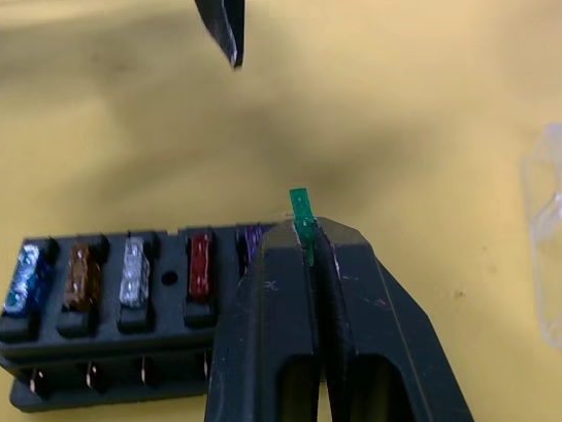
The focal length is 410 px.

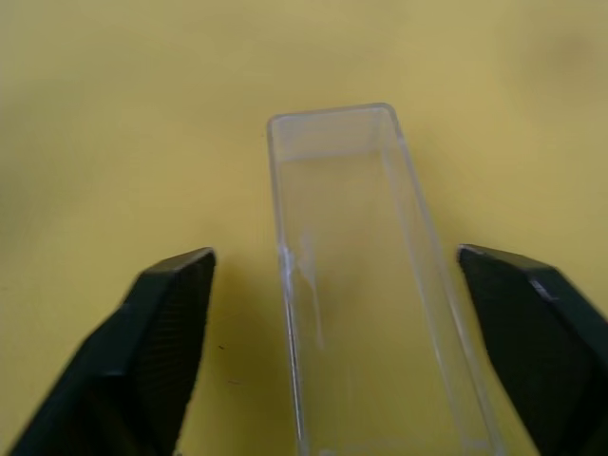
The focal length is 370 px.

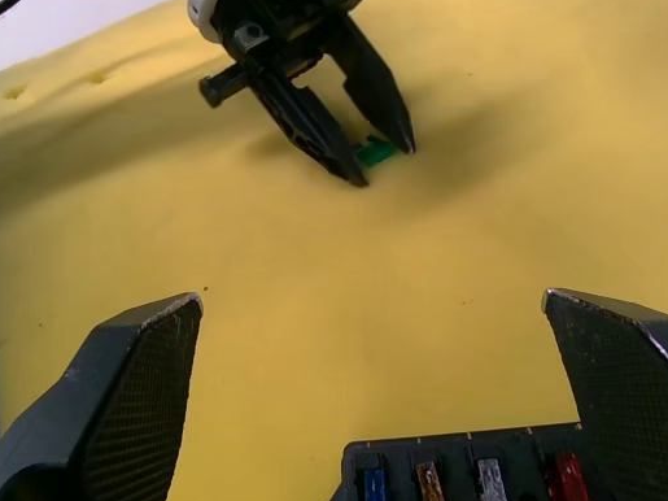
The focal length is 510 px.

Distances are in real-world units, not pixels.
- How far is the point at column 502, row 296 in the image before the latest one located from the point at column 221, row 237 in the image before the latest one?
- approx. 7.4 cm
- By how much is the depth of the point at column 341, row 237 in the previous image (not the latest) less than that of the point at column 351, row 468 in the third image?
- 3.1 cm
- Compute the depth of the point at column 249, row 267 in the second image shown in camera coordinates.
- approx. 10.6 cm
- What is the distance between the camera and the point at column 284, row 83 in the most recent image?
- approx. 24.0 cm
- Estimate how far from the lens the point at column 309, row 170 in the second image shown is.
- approx. 12.1 cm
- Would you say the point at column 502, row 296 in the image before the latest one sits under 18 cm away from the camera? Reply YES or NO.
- YES
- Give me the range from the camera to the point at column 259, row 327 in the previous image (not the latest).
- approx. 9.7 cm
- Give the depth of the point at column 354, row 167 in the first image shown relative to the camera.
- approx. 17.3 cm
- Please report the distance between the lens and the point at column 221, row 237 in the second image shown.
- approx. 11.0 cm
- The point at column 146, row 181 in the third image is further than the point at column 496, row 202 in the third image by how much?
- approx. 4.1 cm
